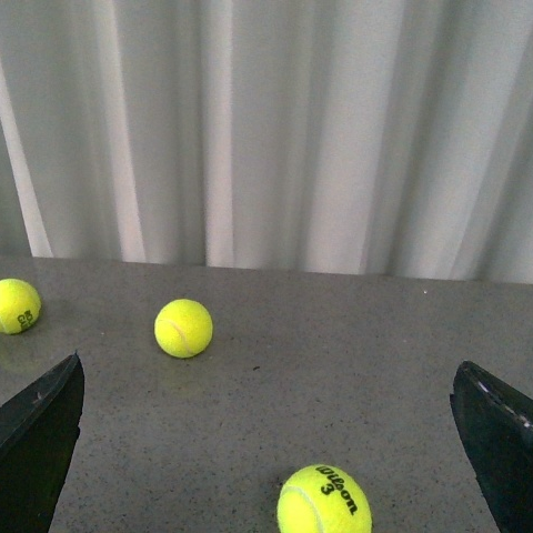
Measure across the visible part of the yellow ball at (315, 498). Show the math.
Physical size ≈ 6.1 cm
Edges: (280, 498), (365, 498)
Size in the image = 365 − 280 = 85 px
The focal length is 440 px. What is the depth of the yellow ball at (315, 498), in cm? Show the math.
Depth = focal length × physical size ÷ size in the image = 440 × 6.1 ÷ 85 = 31.6 cm
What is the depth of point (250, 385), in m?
0.49
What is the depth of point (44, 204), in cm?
67.8
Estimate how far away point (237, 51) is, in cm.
54.4
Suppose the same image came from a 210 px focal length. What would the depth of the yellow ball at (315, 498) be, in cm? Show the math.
Depth = focal length × physical size ÷ size in the image = 210 × 6.1 ÷ 85 = 15.1 cm
